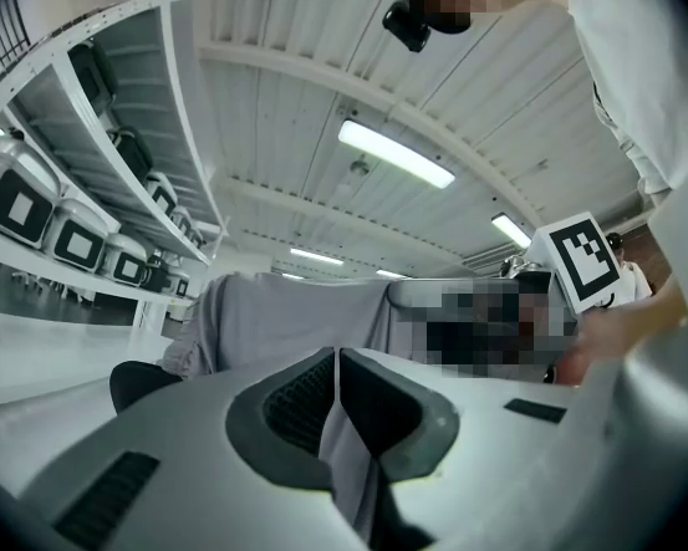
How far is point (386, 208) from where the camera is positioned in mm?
2773

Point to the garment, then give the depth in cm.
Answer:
[284, 320], 22.0 cm

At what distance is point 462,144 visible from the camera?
1.401 meters

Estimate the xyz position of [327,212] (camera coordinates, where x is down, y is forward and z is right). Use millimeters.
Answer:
(-1026, 2910, -258)

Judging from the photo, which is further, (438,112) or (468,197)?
(468,197)

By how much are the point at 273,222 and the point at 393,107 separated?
3002mm

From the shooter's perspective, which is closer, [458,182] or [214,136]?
[214,136]

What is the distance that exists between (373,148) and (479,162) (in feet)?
3.712

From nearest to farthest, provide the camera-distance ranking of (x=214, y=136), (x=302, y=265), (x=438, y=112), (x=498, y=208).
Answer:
(x=438, y=112) < (x=214, y=136) < (x=498, y=208) < (x=302, y=265)

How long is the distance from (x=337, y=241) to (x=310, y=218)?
920 mm

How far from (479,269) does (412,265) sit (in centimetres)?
165.2

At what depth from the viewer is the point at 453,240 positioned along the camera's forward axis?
339.7 centimetres

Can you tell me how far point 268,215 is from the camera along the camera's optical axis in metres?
3.288

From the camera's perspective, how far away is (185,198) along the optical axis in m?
1.223

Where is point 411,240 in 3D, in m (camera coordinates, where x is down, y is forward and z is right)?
(-0.661, 3.503, 1.309)

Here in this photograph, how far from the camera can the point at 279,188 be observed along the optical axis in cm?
258.9

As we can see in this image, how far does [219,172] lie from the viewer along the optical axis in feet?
6.886

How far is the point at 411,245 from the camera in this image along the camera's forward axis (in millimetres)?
3504
